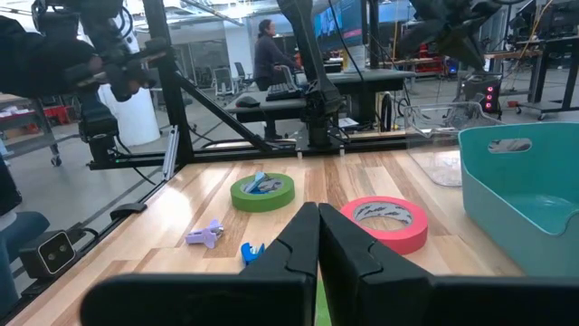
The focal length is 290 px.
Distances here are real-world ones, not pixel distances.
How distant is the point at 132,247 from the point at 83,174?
3.476 metres

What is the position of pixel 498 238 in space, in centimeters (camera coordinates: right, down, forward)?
(24.8, 8.9, 34.6)

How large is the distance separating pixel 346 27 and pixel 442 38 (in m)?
0.592

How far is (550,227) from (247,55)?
15.550 ft

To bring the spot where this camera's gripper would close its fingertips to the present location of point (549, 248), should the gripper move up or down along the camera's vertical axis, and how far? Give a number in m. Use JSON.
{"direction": "down", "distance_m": 0.057}

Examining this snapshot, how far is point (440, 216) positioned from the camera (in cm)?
43.9

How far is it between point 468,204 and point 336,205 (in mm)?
194

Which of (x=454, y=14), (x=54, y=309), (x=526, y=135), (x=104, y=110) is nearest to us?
(x=54, y=309)

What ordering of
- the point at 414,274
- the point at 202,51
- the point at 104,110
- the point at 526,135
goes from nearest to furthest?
the point at 414,274, the point at 526,135, the point at 104,110, the point at 202,51

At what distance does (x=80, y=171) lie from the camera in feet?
10.869

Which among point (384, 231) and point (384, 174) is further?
point (384, 174)

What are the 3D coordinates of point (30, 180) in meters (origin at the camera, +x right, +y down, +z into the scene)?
(-2.818, 0.181, 3.150)

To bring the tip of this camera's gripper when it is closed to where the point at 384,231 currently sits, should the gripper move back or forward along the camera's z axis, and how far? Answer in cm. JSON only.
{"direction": "forward", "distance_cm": 26.9}

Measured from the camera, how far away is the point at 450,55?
50.5 cm

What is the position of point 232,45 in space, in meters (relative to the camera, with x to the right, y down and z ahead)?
(-0.904, -1.857, 4.603)

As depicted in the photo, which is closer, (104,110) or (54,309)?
(54,309)

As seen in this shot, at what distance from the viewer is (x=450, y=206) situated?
18.11 inches

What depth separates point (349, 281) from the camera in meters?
0.065

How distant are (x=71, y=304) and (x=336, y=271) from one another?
15.58 inches

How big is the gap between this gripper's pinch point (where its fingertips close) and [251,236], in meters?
0.345

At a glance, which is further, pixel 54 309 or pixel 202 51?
pixel 202 51

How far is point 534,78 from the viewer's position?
3569 mm

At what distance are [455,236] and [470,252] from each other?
0.033 metres

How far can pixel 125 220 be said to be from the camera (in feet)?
1.696

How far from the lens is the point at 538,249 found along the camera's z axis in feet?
0.907

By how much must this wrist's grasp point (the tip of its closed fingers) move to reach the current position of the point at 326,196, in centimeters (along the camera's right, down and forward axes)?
(5.5, 4.0, 42.9)

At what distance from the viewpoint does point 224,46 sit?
459.9cm
